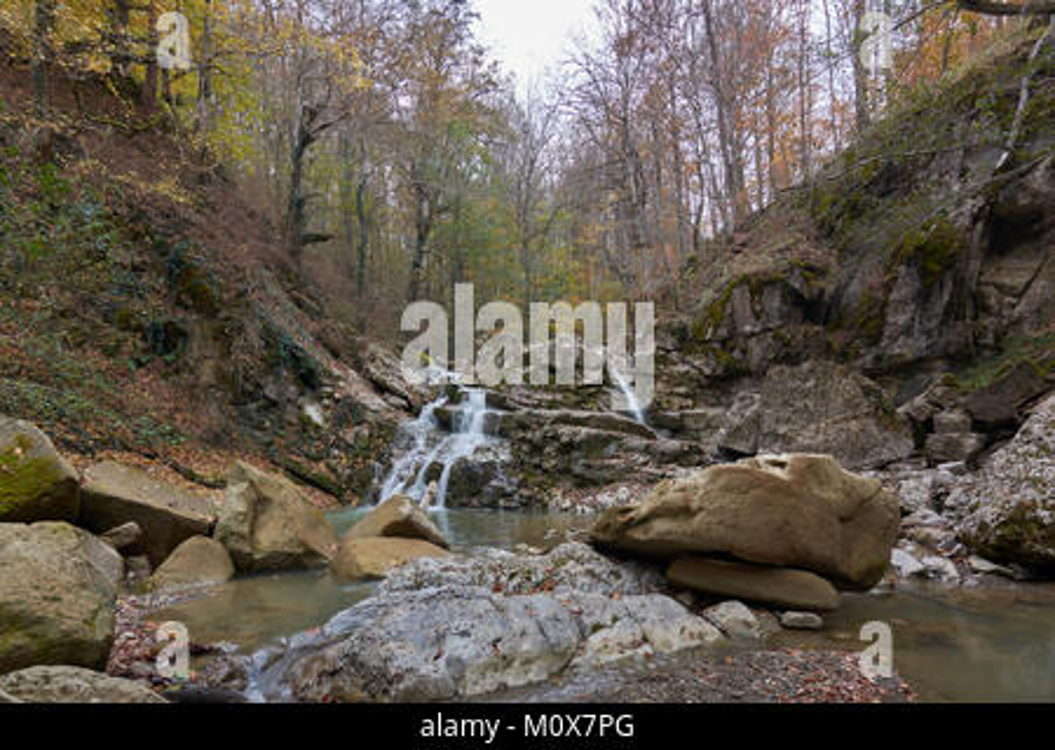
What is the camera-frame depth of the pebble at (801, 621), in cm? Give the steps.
Opposite edges: (779, 619), (824, 622)
Real size parallel to the image plane ≈ 36.9 cm
Size in pixels = √((824 - 779)² + (622 - 619)²) = 45 px
Focal length ≈ 540 px
Depth = focal length · real size / size in pixels = 540 · 36.9 / 45 = 442.8 cm
